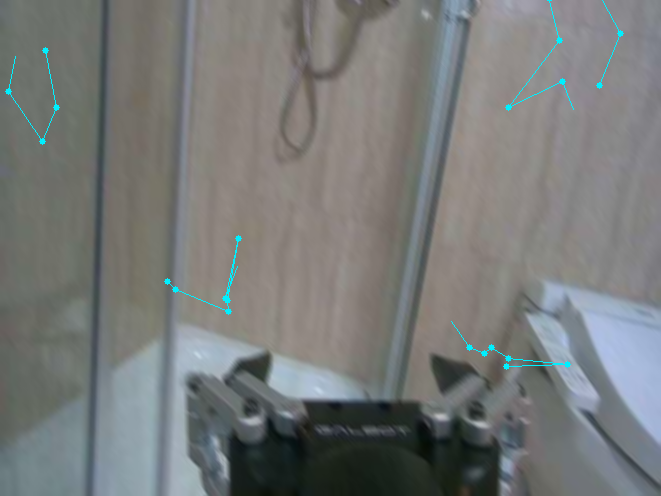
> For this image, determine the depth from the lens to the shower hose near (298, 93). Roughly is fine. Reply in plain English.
The camera depth at the shower hose near (298, 93) is 1.2 metres.
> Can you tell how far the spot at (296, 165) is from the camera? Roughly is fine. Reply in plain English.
Relative to the camera, the spot at (296, 165) sits at a depth of 1.2 metres.
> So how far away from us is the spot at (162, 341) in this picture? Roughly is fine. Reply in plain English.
Seen from the camera, the spot at (162, 341) lies at a depth of 0.5 metres.
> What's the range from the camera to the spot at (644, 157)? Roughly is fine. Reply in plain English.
From the lens, the spot at (644, 157) is about 1.1 metres away.
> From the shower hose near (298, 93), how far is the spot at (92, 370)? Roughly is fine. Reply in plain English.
The distance from the shower hose near (298, 93) to the spot at (92, 370) is 0.9 metres.
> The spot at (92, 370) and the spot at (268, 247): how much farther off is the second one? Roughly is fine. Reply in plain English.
Subtracting the depth of the spot at (92, 370) from that of the spot at (268, 247) gives 0.8 metres.
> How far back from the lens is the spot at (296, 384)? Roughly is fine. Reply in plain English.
The z-distance from the camera to the spot at (296, 384) is 1.2 metres.
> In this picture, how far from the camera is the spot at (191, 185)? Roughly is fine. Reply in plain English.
Seen from the camera, the spot at (191, 185) lies at a depth of 1.2 metres.
